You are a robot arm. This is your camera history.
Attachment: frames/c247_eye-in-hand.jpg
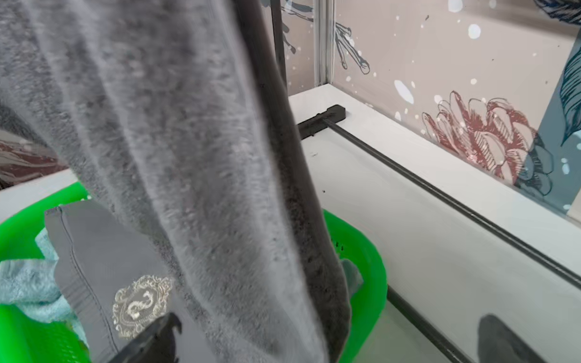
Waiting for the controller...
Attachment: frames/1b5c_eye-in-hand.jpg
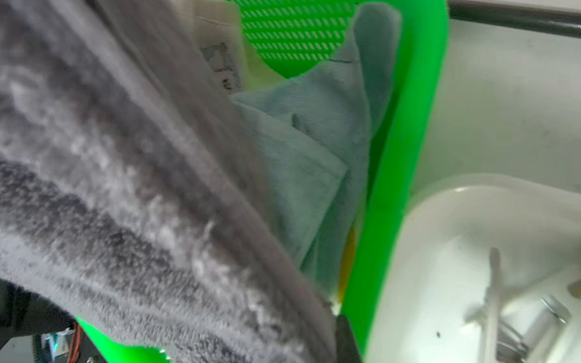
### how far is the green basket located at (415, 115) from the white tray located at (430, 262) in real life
110 mm

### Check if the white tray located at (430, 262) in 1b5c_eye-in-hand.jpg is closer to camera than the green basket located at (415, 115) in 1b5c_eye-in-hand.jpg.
no

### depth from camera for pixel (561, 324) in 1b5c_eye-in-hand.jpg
154 mm

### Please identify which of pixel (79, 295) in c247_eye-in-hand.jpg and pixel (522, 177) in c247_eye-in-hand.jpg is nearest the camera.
pixel (79, 295) in c247_eye-in-hand.jpg

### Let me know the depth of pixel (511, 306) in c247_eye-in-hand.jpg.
367 mm

